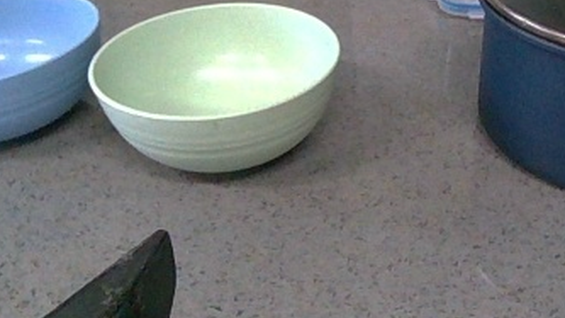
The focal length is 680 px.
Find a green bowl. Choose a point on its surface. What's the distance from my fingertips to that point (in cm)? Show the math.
Where the fingertips would meet: pixel (437, 250), depth ≈ 10.0 cm
Green bowl: pixel (211, 89), depth ≈ 41.4 cm
Forward = object depth − fingertip depth = 41.4 − 10.0 = 31.4 cm
Right of the fingertips ≈ -11.4 cm
Down from the fingertips ≈ -2.8 cm
Distance = √(forward² + right² + down²) = √(31.4² + (-11.4)² + (-2.8)²) = 33.5 cm
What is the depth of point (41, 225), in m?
0.327
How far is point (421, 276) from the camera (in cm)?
29.8
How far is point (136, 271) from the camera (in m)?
0.087
